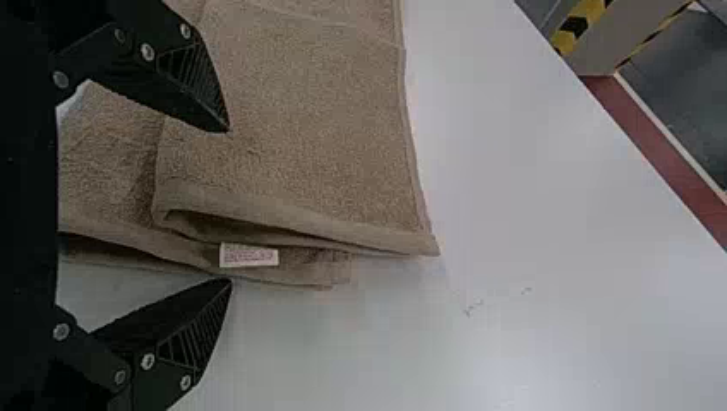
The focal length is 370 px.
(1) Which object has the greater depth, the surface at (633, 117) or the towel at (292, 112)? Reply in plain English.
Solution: Between the surface at (633, 117) and the towel at (292, 112), the greater distance from the camera belongs to the surface at (633, 117).
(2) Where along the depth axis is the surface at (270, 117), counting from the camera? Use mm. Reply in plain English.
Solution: As far as I can tell, the surface at (270, 117) is 253 mm from the camera.
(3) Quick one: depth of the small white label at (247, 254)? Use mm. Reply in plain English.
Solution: The small white label at (247, 254) sits 200 mm from the camera.
